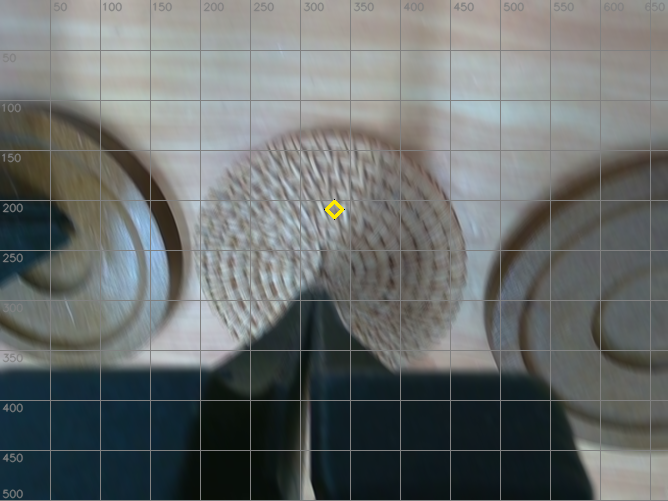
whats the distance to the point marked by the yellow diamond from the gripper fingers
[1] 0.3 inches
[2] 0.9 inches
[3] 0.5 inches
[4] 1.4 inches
4
